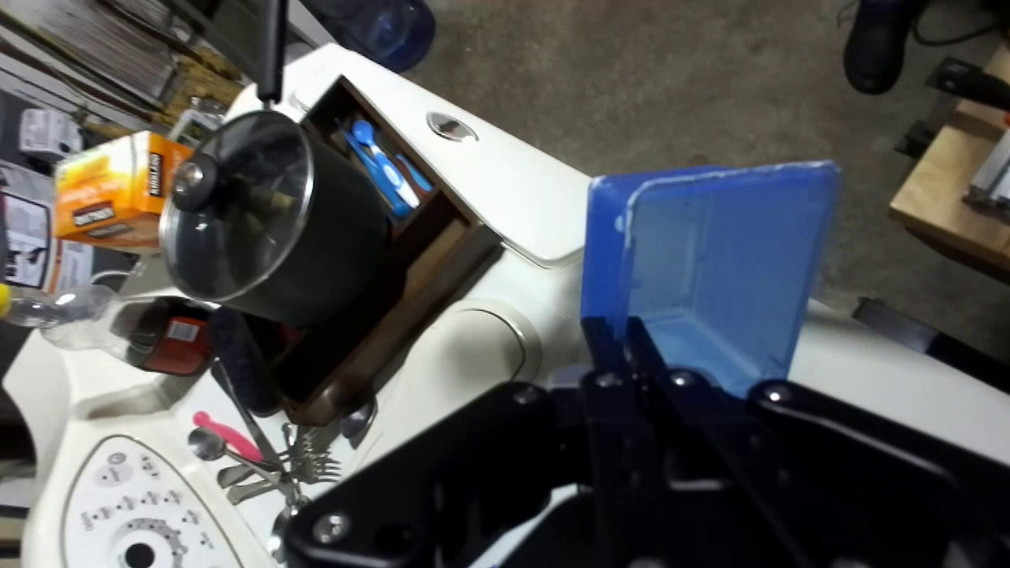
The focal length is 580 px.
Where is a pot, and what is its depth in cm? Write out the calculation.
Pixel: (274, 226)
Endpoints: (220, 303), (327, 146)
Span in pixels = sqrt((327 - 220)**2 + (303 - 146)**2) = 190 px
Real span ~ 17.0 cm
Distance from the camera = focal length * real span / span in pixels = 580 * 17.0 / 190 = 51.9 cm
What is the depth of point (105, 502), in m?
0.633
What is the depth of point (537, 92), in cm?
177.0
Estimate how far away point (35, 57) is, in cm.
161.6
